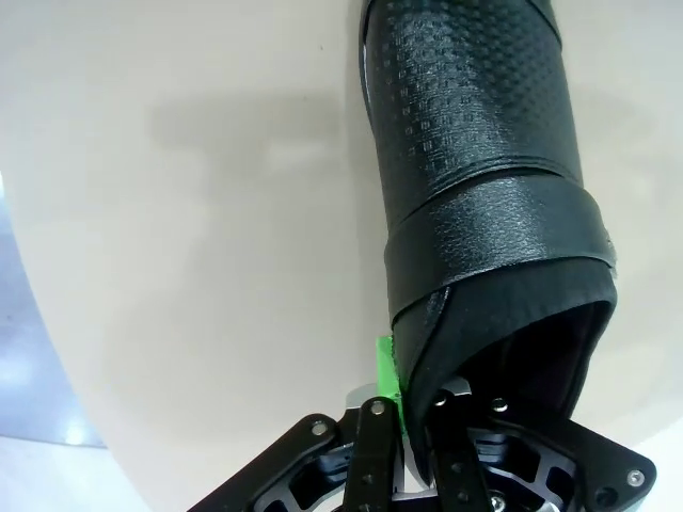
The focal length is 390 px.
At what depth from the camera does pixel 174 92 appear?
5.50 inches

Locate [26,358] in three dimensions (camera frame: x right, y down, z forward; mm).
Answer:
(-1299, 396, 1169)

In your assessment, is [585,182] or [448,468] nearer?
[448,468]

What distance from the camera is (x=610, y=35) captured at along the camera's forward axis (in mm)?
148

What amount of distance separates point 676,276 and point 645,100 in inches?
5.60

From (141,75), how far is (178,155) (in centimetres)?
4.0

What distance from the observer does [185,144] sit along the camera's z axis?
149mm

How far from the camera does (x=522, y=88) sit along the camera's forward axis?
104 mm

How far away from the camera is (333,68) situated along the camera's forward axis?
14.5 centimetres

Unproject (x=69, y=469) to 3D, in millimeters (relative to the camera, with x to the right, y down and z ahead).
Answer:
(-1386, 1053, 1406)

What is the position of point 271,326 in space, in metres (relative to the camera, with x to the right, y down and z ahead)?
(-0.035, 0.032, 0.186)

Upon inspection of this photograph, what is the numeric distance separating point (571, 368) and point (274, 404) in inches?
6.07

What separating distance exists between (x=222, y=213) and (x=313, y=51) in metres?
0.079

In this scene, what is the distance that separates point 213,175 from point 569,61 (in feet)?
0.592

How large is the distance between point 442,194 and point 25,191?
0.619ft

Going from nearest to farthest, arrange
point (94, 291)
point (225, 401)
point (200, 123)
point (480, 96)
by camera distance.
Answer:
point (480, 96), point (200, 123), point (94, 291), point (225, 401)

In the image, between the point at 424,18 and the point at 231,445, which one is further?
the point at 231,445

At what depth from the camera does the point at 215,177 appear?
15.6 centimetres

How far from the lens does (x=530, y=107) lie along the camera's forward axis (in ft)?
0.341

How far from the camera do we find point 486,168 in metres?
0.098

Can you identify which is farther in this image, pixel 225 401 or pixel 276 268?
pixel 225 401

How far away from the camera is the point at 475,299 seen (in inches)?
3.54

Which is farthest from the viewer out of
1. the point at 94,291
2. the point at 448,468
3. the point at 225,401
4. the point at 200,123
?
the point at 225,401
